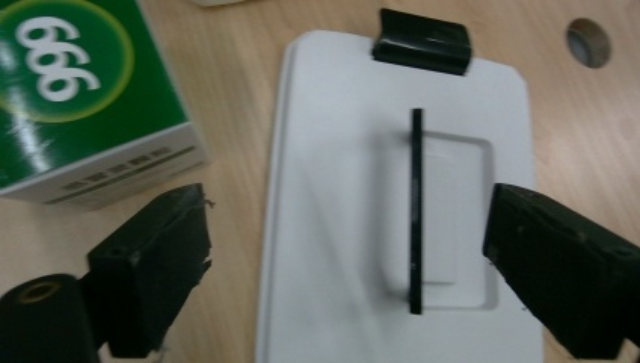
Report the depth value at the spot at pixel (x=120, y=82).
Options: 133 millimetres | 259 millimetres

133 millimetres

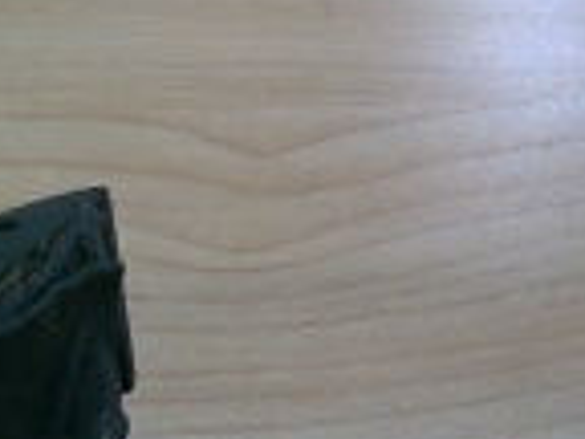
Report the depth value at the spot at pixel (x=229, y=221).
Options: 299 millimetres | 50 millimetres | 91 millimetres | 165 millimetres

165 millimetres

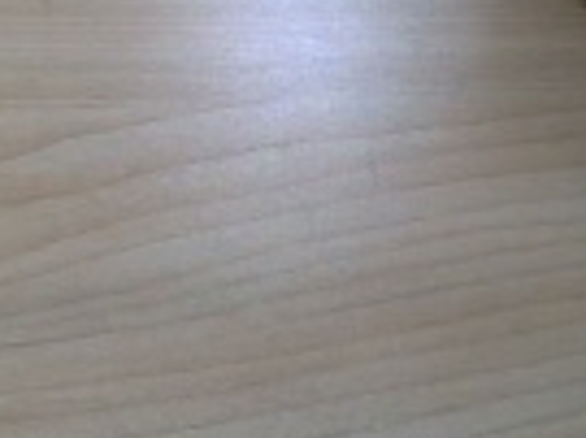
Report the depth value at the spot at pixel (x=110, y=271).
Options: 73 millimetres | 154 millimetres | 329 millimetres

154 millimetres

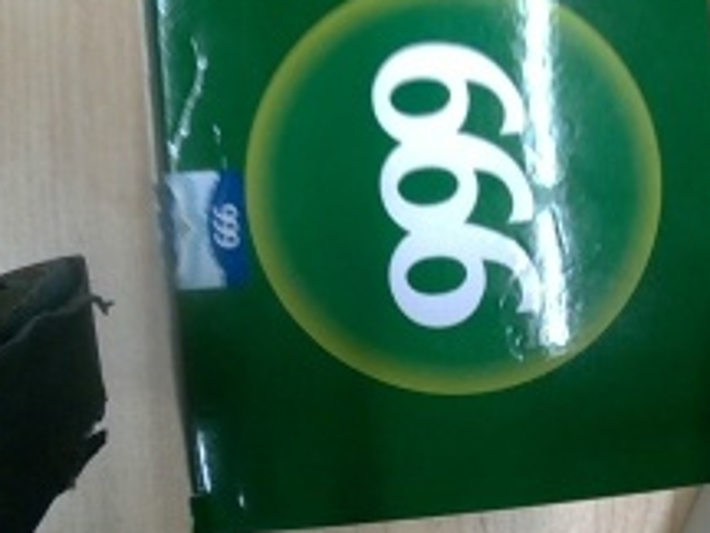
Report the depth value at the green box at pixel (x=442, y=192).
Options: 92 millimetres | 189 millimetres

92 millimetres

